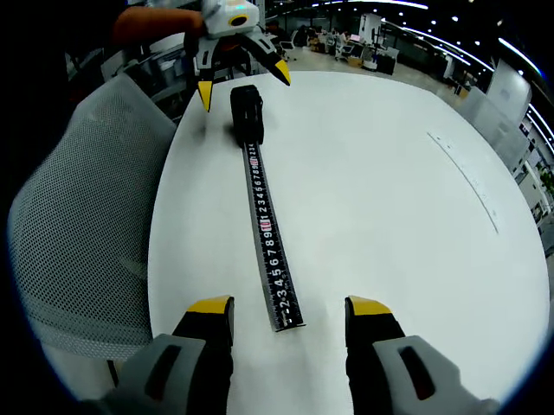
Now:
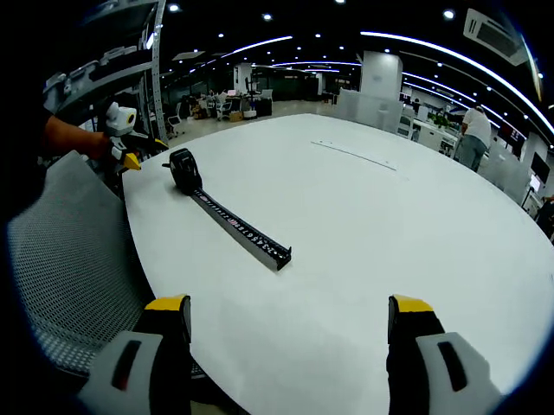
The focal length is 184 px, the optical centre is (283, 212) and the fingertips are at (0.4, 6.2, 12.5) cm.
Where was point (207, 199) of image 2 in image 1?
[257, 164]
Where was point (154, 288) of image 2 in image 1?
[150, 262]
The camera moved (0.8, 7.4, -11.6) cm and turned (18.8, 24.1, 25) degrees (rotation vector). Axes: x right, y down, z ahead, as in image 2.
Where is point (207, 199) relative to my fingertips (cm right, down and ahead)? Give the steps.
In image 1: (257, 164)
Lens distortion: small
Without the rotation = (257, 164) rotated by (-18.8, -24.1, -25) degrees = (163, 258)
Parallax in y = 258 - 199 = 59 px
Pixels from centre = 258 - 212 = 46 px
Depth = (focal length × move down - pixels from centre × move ahead) / parallax = (184 × 7.4 - 46 × (-11.6)) / 59 = (1361.6 - (-533.6)) / 59 = 1895.2 / 59 = 32.1 cm
Right of the camera ≈ -14.2 cm
Down from the camera ≈ -2.5 cm
From the fingertips = (right, down, depth) - fingertips = (-14.2, -2.5, 32.1) - (0.4, 6.2, 12.5) = (-14.6, -8.7, 19.6) cm
Would the fingertips close on that exact spot? no
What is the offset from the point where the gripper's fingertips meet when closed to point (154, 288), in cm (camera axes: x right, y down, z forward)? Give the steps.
In image 1: (150, 262)
Lens distortion: too large to triangulate
Estimated depth ≈ 18.0 cm
Right of the camera ≈ -16.7 cm
Down from the camera ≈ 9.8 cm
From the fingertips = (right, down, depth) - fingertips = (-16.7, 9.8, 18.0) - (0.4, 6.2, 12.5) = (-17.1, 3.6, 5.5) cm
Would the fingertips close on that exact spot? no
